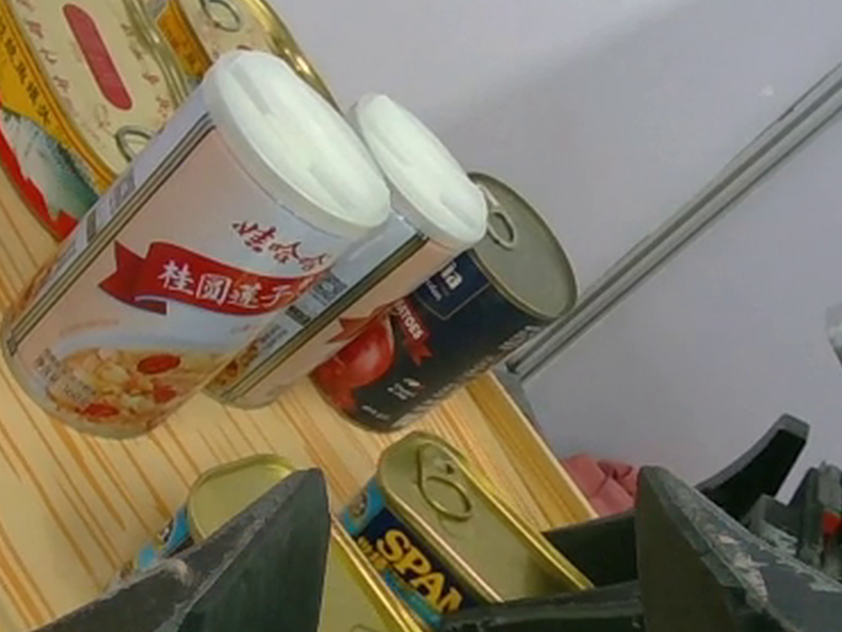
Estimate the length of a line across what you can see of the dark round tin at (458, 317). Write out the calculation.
Physical span ~ 12.3 cm
Edge pixels: (371, 427), (540, 217)
Span in the image = sqrt((540 - 371)**2 + (427 - 217)**2) = 270 px
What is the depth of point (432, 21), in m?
0.677
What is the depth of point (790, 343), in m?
0.972
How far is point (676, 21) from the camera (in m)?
0.779
